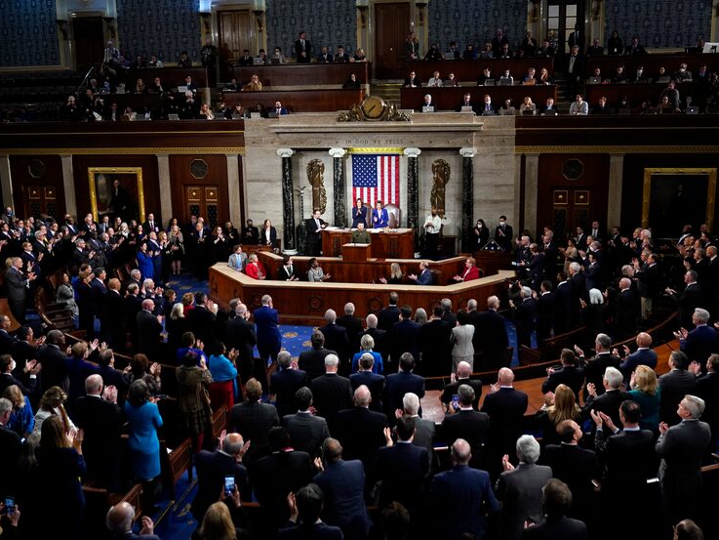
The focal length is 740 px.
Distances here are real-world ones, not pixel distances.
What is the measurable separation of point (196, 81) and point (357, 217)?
7352 mm

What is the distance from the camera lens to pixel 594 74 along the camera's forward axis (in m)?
18.5

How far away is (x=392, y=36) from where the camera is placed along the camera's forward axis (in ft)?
73.0

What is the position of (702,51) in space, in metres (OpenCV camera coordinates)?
(8.73, -5.56, 18.85)

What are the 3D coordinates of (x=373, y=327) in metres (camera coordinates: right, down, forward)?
(0.16, 0.69, 8.79)

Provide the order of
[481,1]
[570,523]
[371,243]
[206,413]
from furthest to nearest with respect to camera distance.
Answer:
[481,1], [371,243], [206,413], [570,523]

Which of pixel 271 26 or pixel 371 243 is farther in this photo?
pixel 271 26

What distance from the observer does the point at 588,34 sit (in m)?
21.2

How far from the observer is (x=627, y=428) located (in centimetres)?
550

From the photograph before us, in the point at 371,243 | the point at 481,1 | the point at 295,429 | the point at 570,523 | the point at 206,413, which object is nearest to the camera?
the point at 570,523

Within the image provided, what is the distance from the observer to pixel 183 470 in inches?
289

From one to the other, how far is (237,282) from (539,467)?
9.90m

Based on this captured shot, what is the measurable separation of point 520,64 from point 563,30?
12.0ft

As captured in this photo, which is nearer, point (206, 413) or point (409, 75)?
point (206, 413)

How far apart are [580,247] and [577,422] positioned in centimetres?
1020

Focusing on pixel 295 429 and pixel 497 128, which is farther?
pixel 497 128

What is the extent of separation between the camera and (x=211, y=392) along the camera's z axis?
8.16 meters

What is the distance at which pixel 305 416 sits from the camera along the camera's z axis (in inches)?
228

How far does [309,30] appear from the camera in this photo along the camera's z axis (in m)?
23.0

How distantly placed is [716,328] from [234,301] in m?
5.91

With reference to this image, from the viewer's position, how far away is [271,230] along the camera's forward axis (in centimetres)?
1795

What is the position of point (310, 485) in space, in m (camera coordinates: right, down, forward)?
(-0.30, 1.31, 4.47)

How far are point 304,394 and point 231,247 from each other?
488 inches
